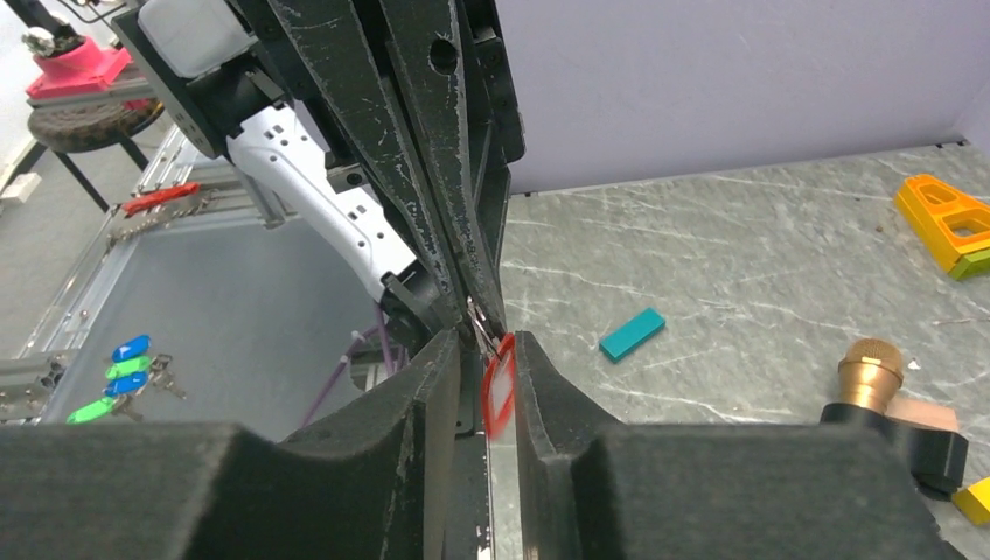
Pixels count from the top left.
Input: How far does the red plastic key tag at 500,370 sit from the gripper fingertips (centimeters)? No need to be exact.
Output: 1 cm.
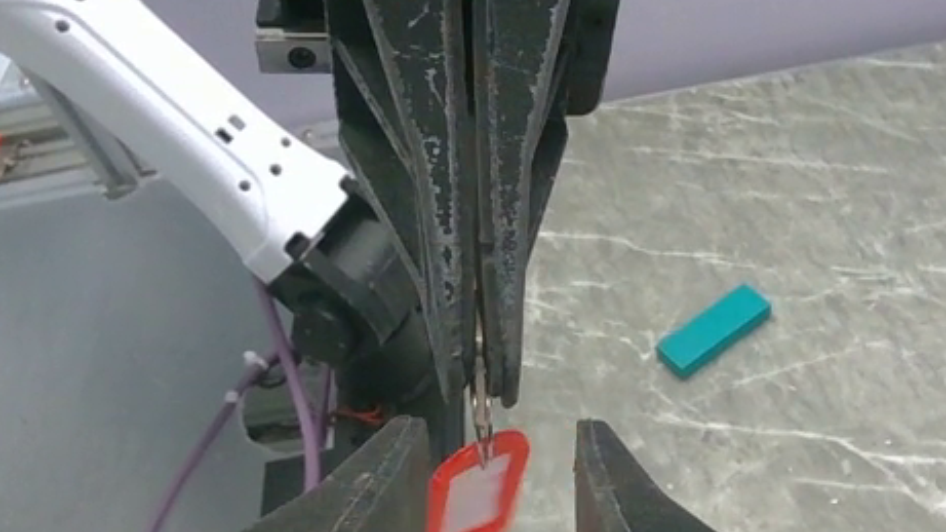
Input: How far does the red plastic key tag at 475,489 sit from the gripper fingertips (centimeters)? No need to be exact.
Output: 2 cm.
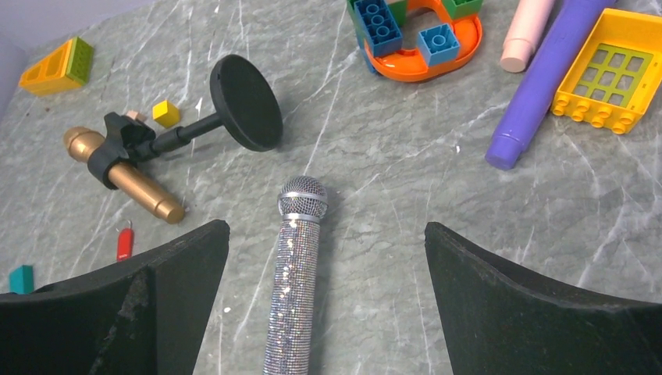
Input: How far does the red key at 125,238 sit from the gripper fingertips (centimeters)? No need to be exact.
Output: 40 cm.
